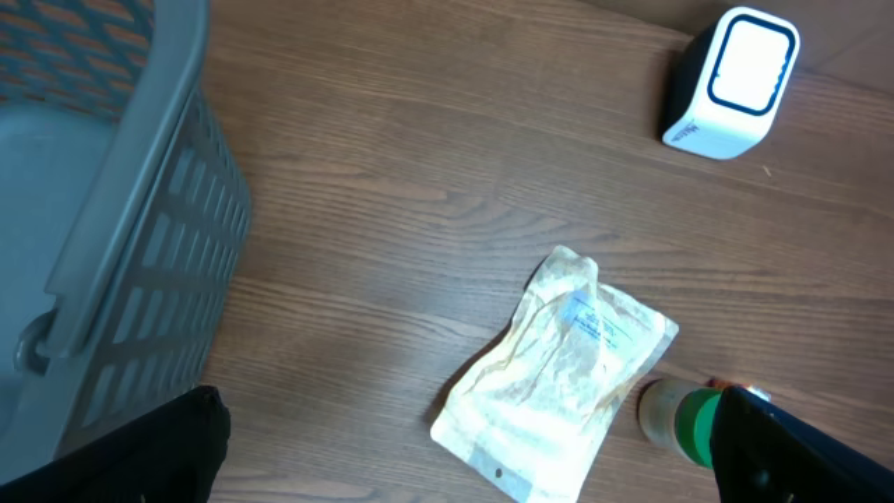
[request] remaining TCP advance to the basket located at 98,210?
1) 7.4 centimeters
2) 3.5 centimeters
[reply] 1
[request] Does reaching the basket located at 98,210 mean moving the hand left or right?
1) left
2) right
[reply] 1
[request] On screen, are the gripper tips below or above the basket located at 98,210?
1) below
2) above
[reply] 1
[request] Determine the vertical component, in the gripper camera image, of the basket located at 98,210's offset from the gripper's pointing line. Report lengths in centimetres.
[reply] 1.7 centimeters up.
